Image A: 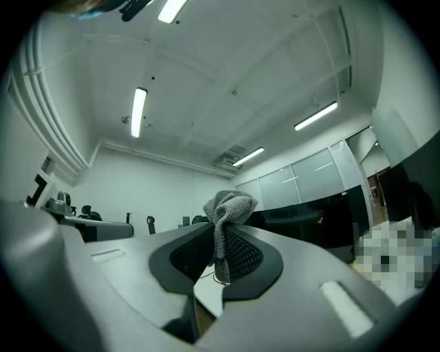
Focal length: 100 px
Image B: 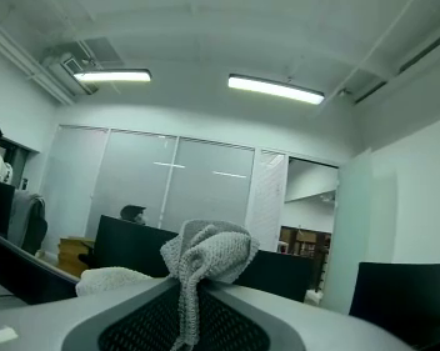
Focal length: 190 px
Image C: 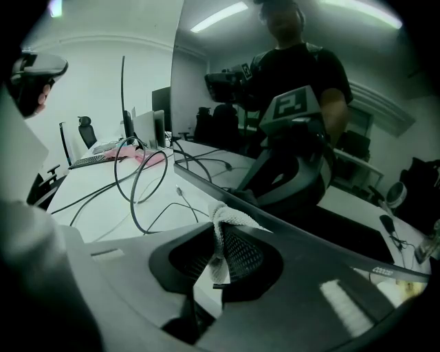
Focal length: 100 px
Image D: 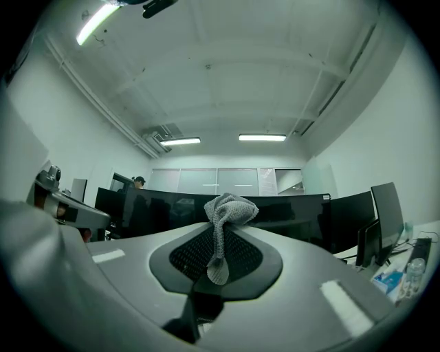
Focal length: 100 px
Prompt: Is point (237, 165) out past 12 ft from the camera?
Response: No.

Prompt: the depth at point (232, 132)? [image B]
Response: About 9.3 ft.

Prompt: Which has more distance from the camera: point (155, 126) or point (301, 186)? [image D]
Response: Point (155, 126).

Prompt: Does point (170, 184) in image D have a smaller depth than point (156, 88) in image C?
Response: No.

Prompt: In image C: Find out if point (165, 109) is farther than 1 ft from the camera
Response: Yes.

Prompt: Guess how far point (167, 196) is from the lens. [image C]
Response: About 0.9 ft.

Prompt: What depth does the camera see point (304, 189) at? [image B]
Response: About 9.0 ft.

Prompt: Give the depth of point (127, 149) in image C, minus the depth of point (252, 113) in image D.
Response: -6.1 ft.

